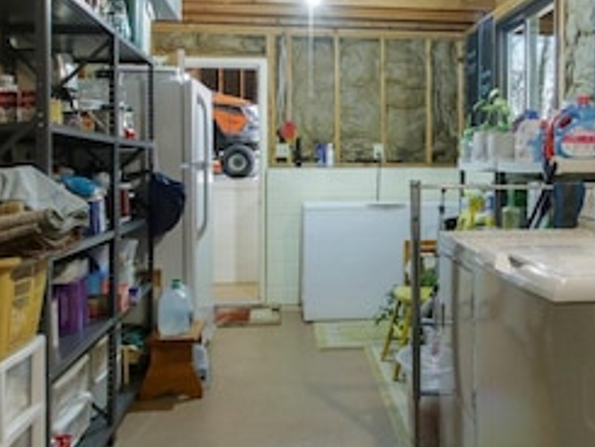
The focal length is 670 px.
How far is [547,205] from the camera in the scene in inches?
112

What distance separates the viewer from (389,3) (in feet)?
16.3

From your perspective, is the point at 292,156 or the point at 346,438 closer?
the point at 346,438

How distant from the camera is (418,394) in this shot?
2779 mm

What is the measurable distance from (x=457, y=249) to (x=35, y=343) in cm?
132

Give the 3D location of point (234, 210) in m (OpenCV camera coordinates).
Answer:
(-0.50, -0.12, 5.85)

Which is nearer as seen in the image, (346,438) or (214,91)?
(346,438)

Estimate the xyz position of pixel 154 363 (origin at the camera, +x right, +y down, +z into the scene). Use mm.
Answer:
(-711, 720, 3669)

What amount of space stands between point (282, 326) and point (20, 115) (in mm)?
3257

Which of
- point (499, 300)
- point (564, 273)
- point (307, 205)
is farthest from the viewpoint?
point (307, 205)

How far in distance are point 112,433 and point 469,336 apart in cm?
181

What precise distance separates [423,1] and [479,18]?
0.63 metres

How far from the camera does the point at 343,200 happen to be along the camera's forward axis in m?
5.74

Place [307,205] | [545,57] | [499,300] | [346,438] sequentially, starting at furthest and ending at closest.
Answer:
1. [307,205]
2. [545,57]
3. [346,438]
4. [499,300]

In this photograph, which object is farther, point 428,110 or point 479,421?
point 428,110

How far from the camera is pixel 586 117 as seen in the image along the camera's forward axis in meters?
2.68

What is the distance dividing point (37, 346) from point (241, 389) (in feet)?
5.77

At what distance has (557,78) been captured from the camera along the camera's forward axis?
3774 mm

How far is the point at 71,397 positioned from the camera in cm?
290

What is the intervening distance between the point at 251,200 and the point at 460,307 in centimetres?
382

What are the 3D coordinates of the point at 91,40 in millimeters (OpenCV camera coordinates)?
(-917, -847, 3197)

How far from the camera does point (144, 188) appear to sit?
12.2ft

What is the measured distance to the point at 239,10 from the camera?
538 centimetres
